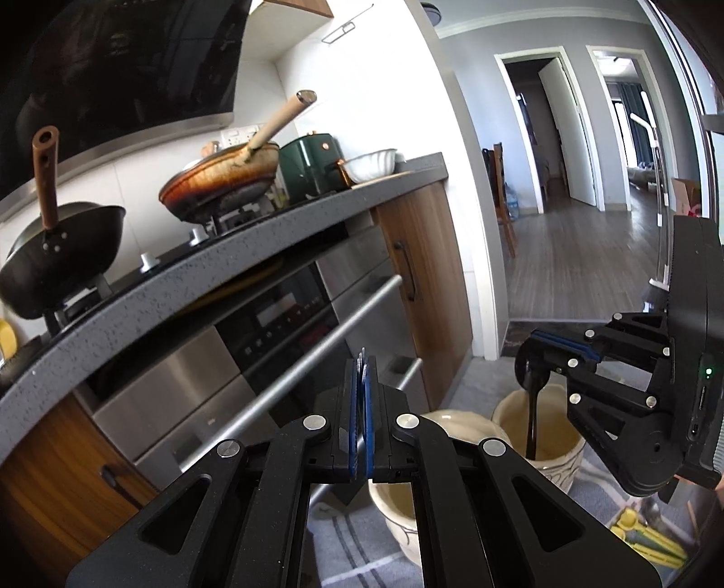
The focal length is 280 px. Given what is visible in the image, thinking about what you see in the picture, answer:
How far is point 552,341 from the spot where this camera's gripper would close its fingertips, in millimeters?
136

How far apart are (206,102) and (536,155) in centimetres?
461.3

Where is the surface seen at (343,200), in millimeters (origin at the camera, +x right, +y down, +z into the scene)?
(-31, -164, 442)

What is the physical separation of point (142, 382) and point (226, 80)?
3.064ft

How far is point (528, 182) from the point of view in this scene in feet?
8.75

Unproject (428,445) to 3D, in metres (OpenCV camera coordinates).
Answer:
(0.018, 0.040, 0.067)

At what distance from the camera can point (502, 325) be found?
110.9cm

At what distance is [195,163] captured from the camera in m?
0.43

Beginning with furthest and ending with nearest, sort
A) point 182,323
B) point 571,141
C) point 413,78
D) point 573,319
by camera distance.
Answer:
point 571,141
point 573,319
point 413,78
point 182,323

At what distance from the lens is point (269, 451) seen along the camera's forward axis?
0.209 feet

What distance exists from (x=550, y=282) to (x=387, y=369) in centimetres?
138.8

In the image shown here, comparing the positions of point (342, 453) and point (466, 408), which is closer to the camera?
point (342, 453)

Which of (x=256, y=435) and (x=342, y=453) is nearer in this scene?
(x=342, y=453)

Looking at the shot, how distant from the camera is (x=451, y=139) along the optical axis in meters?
0.76

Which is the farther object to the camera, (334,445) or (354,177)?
(354,177)

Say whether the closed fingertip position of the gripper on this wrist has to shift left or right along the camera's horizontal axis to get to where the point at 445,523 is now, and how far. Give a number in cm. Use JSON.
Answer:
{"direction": "right", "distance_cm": 1.7}

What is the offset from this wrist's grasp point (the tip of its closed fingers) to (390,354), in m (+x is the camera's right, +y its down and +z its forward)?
(0.062, 0.086, 0.472)

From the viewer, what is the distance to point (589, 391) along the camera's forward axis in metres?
0.11

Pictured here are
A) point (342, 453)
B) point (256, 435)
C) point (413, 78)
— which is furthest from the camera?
point (413, 78)

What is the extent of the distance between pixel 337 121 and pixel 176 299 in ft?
3.27

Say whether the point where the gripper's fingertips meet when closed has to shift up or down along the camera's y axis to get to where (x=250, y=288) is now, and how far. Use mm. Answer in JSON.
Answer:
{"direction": "up", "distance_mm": 51}

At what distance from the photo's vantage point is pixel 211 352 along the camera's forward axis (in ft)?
0.99

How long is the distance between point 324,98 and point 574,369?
118.8 cm

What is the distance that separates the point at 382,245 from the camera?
57.6 cm

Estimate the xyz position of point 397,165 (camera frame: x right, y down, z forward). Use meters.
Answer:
(0.126, -0.472, 0.898)

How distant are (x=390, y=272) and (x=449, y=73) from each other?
814 mm

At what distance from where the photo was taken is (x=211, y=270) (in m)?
0.28
